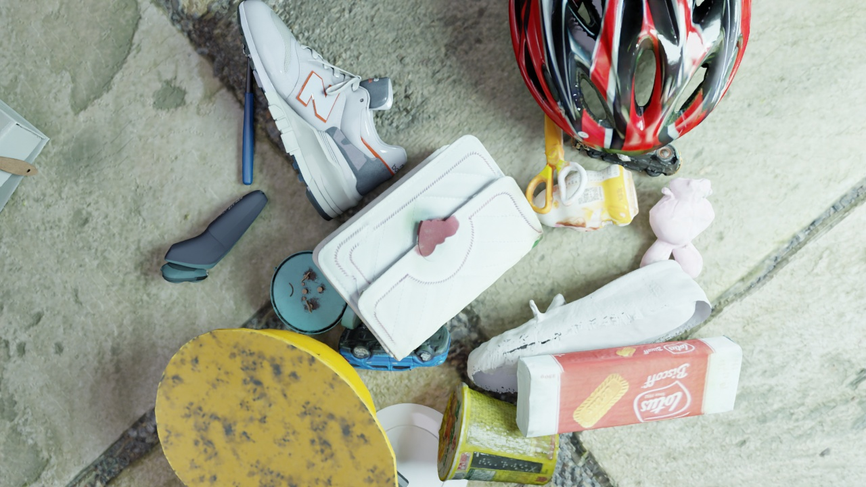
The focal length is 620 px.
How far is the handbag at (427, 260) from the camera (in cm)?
61.0
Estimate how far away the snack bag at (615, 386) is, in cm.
60.8
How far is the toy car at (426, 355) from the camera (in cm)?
66.8
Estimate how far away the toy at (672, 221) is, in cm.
63.2
